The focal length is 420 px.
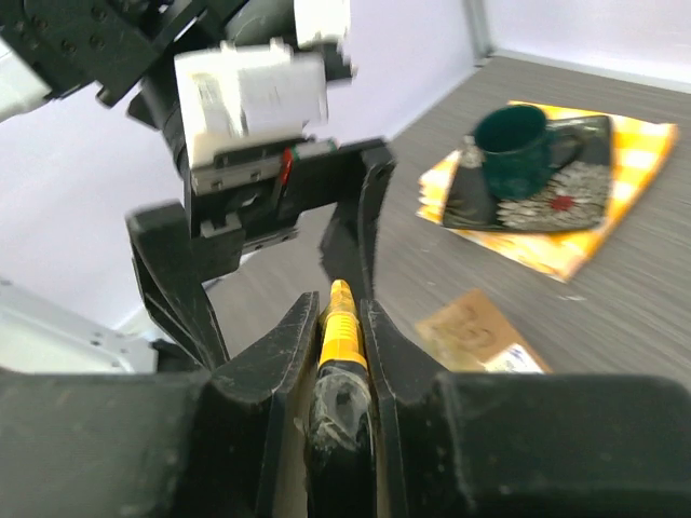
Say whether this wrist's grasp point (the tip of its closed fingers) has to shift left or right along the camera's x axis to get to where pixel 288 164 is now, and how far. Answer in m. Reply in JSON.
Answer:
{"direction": "left", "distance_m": 0.026}

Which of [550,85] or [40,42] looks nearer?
[40,42]

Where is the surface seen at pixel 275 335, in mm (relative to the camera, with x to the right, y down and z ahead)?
(-18, 19, 105)

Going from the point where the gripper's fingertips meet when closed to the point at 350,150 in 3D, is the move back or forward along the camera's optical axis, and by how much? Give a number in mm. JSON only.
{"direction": "forward", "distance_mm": 74}

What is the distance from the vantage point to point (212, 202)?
212 millimetres

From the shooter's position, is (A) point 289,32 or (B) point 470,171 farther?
(B) point 470,171

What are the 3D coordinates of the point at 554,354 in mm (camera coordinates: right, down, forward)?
(207, 96, 419)

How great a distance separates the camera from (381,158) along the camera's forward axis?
229 millimetres

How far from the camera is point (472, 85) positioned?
74.6 centimetres

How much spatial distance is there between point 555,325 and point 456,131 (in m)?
0.379

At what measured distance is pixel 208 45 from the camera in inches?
8.48

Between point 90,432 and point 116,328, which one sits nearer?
point 90,432

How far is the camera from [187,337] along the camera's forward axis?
242mm

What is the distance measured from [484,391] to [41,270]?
2.540 feet

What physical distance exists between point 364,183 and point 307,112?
2.79 inches

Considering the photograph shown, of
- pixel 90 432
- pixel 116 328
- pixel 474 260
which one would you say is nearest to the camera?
pixel 90 432

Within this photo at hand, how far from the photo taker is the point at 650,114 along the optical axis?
545mm

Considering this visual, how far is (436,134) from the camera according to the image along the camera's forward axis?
2.319 ft

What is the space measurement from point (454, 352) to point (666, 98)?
46.6 cm

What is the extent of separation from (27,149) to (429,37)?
0.671 meters

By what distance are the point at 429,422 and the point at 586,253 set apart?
0.490 m

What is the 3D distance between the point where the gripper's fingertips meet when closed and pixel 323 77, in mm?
89

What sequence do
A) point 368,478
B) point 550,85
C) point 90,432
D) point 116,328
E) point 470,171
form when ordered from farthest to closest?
point 116,328 → point 550,85 → point 470,171 → point 368,478 → point 90,432

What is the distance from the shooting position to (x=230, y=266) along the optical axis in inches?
10.16

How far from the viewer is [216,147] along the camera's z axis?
0.609ft

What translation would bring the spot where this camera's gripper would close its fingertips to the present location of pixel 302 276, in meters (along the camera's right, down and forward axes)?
(-0.064, 0.009, 0.489)

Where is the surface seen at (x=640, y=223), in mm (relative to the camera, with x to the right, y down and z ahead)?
(324, -38, 462)
